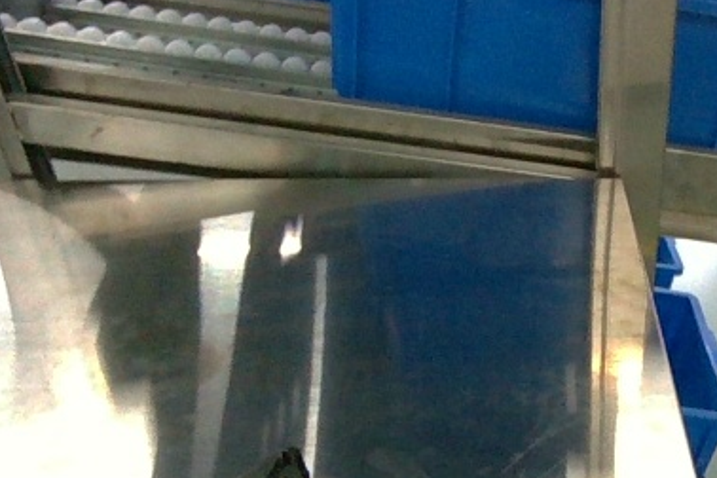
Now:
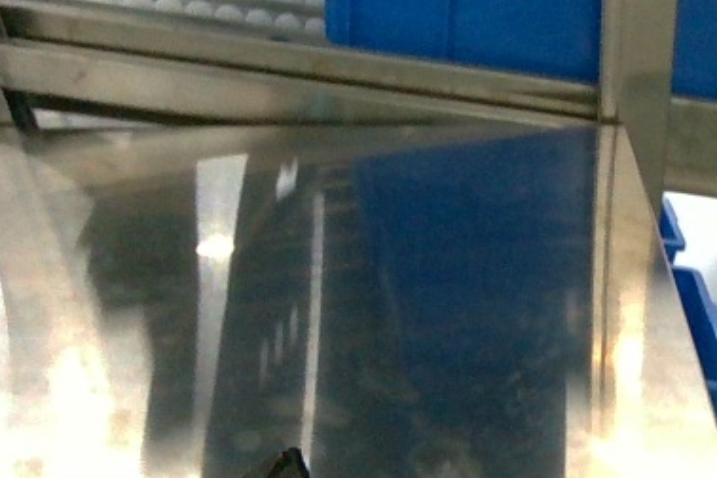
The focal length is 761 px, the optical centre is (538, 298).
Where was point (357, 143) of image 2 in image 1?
[364, 197]
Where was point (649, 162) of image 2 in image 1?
[645, 215]
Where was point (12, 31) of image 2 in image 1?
[31, 86]
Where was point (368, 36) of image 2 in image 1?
[374, 87]
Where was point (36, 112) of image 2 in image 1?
[54, 163]
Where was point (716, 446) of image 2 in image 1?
out of view
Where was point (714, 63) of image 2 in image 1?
[708, 113]
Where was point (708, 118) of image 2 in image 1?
[702, 166]
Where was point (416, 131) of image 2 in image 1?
[420, 184]
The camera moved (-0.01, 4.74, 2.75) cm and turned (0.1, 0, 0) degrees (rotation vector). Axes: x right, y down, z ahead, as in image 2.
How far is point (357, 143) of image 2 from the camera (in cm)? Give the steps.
Match in image 1: (364, 197)
Lens distortion: small
Corrected for the turn = (364, 197) rotated by (-0.1, 0, 0) degrees = (364, 198)
Parallax in y = 198 - 143 = 55 px
Pixels from centre = 198 - 298 = -100 px
Depth = (focal length · move down - pixels from centre · move ahead) / parallax = (761 · 4.74 - (-100) · 2.75) / 55 = (3607.14 - (-275)) / 55 = 3882.14 / 55 = 70.6 cm
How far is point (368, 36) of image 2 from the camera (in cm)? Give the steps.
Match in image 1: (374, 87)
Lens distortion: small
Corrected for the turn = (374, 87) rotated by (-0.1, 0, 0) degrees = (374, 88)
Parallax in y = 88 - 36 = 52 px
Pixels from centre = 88 - 298 = -210 px
Depth = (focal length · move down - pixels from centre · move ahead) / parallax = (761 · 4.74 - (-210) · 2.75) / 52 = (3607.14 - (-577.5)) / 52 = 4184.64 / 52 = 80.5 cm
